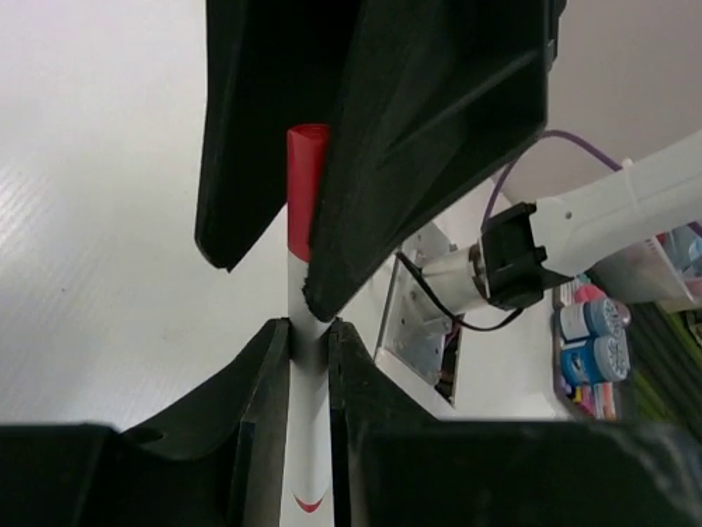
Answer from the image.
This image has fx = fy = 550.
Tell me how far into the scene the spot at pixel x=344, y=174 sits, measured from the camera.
113 millimetres
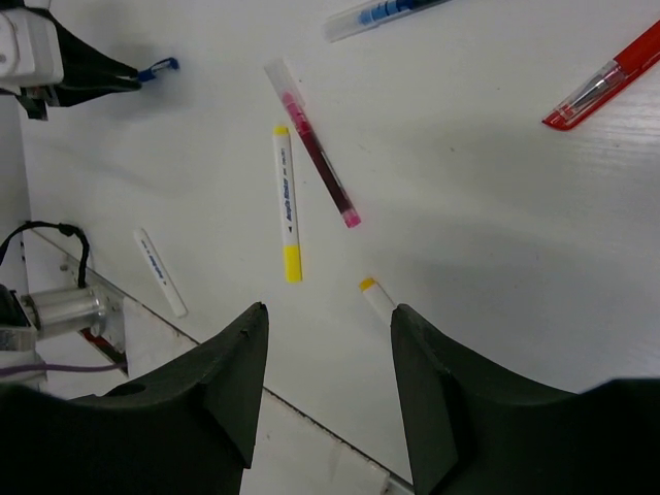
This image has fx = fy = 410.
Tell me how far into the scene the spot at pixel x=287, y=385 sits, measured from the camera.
363 millimetres
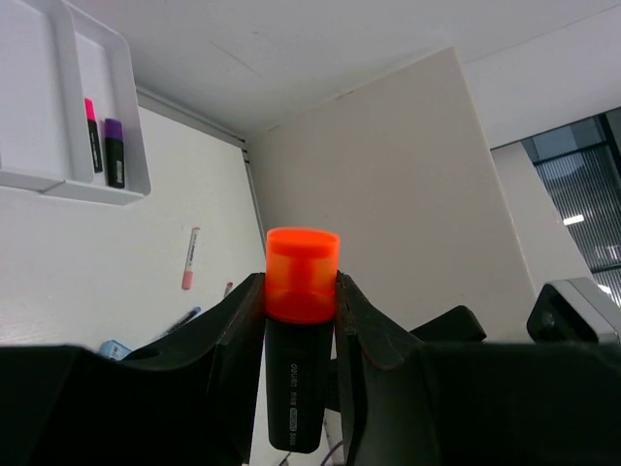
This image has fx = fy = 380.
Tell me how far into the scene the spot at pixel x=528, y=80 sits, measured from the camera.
1102 millimetres
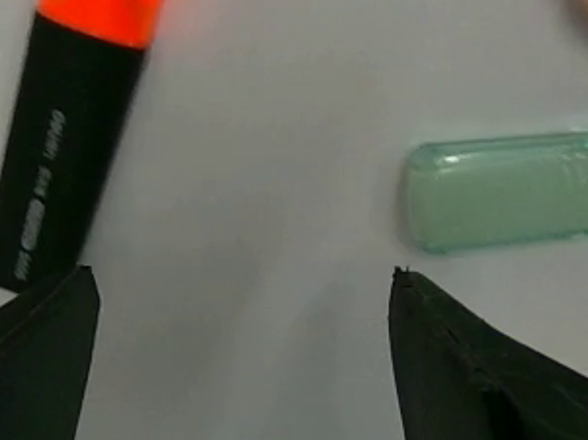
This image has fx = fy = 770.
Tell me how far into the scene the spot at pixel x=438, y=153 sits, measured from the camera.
184 millimetres
